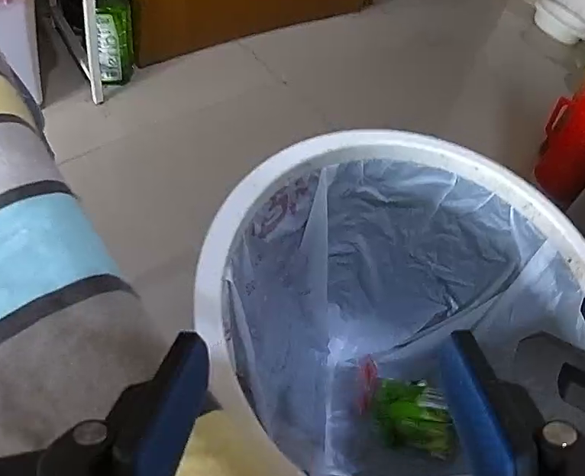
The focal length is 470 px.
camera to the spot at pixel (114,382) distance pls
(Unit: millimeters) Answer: ~129 mm
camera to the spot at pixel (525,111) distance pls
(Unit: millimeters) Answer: ~1269 mm
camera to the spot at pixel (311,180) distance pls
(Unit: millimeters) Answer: ~276 mm
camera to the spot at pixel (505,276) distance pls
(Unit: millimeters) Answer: ~308 mm
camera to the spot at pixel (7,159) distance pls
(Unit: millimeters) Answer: ~169 mm
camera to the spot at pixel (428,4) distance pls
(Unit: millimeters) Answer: ~1595 mm
